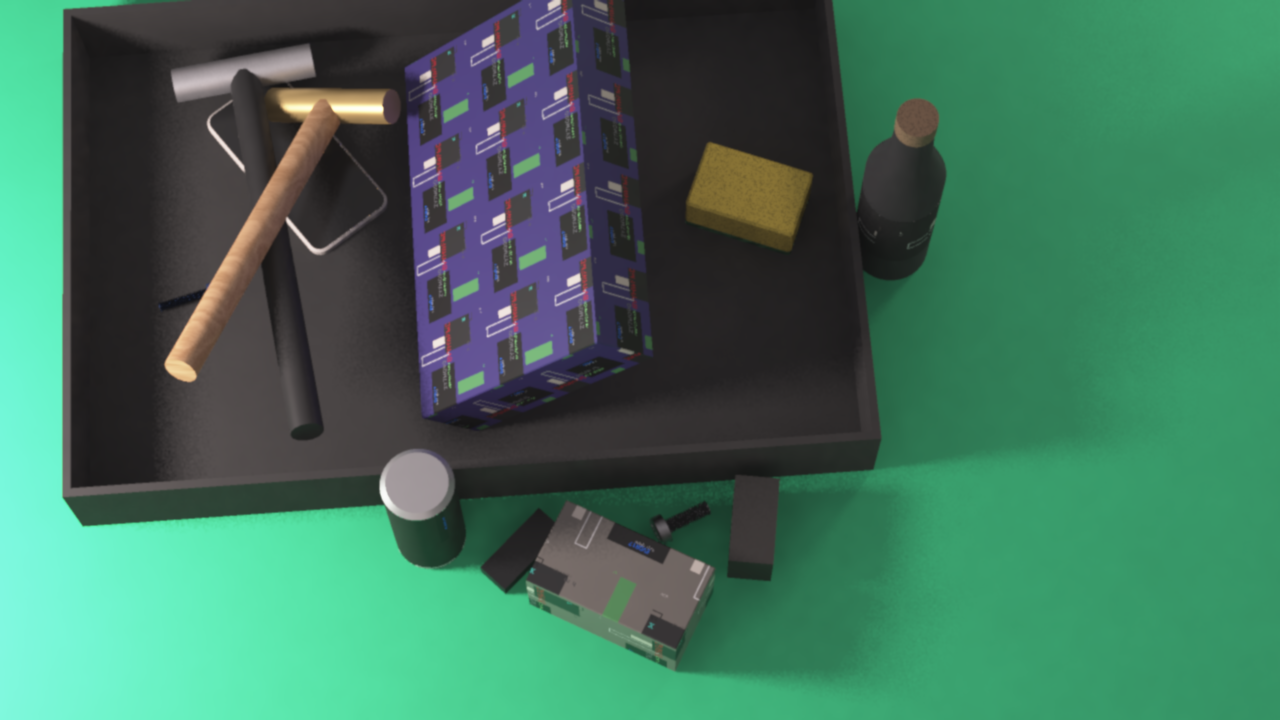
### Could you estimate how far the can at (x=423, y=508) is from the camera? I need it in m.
1.85m

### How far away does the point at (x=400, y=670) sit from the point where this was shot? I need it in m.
1.95m

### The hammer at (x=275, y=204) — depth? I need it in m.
1.98m

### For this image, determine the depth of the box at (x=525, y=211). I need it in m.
1.93m

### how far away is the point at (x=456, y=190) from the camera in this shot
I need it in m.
1.99m

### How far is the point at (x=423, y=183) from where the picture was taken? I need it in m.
2.02m

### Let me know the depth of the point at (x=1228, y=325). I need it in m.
2.04m

